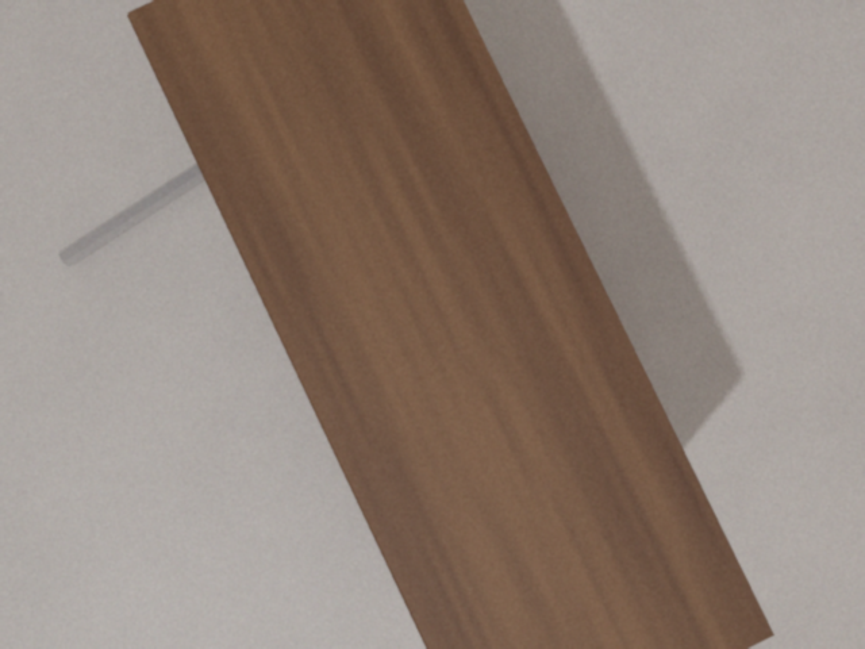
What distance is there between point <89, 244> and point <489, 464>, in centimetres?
~20.0 centimeters.
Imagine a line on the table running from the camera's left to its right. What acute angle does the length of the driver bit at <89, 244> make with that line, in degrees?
~33°.
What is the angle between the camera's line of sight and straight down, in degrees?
~3°.
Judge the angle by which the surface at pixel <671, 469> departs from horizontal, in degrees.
~0°.
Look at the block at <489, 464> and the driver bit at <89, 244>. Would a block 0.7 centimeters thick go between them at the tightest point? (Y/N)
Y.
